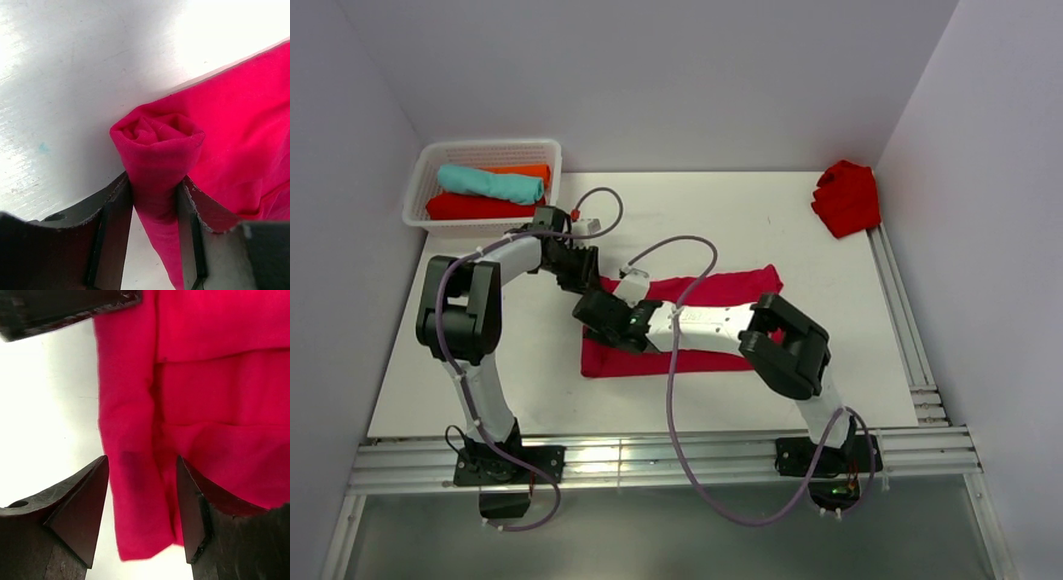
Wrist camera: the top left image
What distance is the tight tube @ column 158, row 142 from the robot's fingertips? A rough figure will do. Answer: around 0.03 m
